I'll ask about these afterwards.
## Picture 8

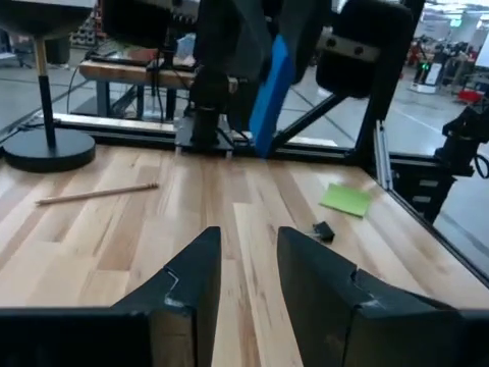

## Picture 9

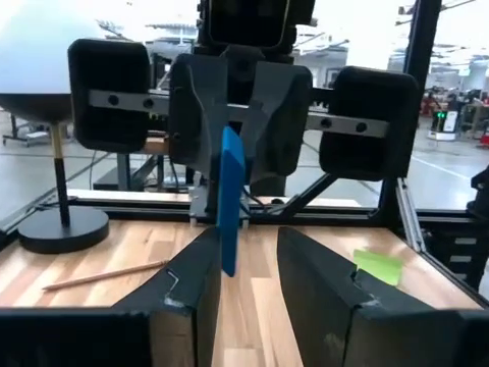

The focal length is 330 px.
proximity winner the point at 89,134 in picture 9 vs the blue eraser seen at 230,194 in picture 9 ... the blue eraser seen at 230,194 in picture 9
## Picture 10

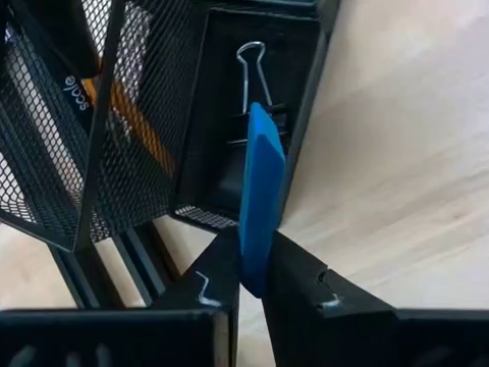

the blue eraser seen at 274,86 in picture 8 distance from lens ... 0.145 metres
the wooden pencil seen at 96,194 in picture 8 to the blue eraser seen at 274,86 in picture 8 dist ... 0.435 metres
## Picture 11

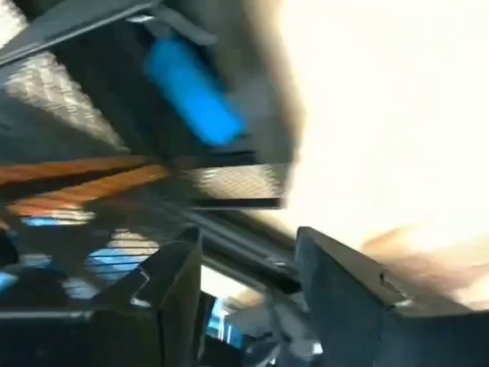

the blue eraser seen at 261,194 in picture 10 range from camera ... 0.084 metres
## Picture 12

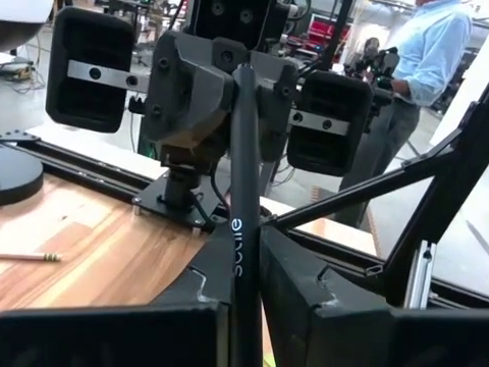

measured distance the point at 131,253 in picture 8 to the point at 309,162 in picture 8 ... 0.485 metres
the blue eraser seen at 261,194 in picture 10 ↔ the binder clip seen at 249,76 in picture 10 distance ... 0.117 metres
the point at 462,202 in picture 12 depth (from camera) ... 0.432 metres
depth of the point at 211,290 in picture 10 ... 0.064 metres
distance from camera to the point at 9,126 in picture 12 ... 2.548 metres
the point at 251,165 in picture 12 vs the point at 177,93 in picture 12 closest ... the point at 251,165 in picture 12
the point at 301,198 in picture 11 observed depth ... 0.205 metres
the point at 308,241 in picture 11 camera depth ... 0.094 metres
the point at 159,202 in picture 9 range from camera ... 0.737 metres
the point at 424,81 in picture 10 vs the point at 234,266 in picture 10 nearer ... the point at 234,266 in picture 10
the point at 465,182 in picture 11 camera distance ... 0.163 metres
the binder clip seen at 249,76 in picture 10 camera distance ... 0.183 metres
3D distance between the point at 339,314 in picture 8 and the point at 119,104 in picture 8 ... 2.043 metres
